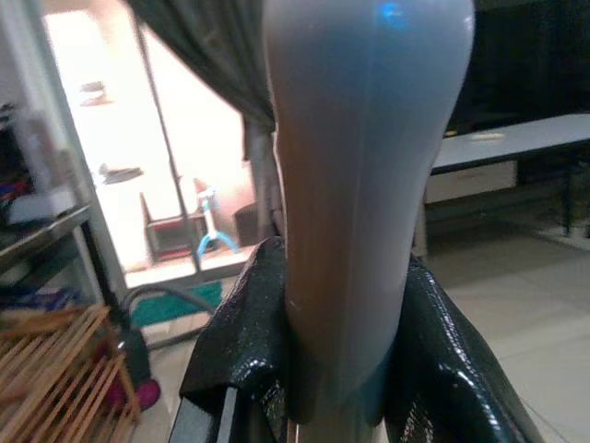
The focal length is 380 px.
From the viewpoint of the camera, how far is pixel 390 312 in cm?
6.1

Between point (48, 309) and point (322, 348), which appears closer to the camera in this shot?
point (322, 348)

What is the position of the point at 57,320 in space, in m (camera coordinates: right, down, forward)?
(-0.644, 0.263, 1.003)

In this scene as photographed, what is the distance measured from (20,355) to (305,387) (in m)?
1.129

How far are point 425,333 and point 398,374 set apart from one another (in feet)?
0.033

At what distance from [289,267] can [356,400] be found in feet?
0.087

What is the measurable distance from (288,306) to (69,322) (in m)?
1.157

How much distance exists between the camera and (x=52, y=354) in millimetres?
897

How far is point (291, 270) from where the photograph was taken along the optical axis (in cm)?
6.2

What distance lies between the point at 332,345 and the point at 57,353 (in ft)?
3.482

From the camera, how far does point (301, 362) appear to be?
64 mm

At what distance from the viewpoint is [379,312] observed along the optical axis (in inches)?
2.37

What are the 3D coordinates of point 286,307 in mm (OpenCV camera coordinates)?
(-2, 14, 64)

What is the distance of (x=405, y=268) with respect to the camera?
61mm

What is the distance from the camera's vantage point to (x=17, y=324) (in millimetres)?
1020

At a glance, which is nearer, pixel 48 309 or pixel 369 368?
pixel 369 368

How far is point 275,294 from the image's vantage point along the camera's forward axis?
64mm

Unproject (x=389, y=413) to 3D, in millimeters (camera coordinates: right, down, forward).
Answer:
(16, 33, 65)

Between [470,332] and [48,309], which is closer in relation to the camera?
[470,332]

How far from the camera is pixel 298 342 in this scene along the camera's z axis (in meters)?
0.064
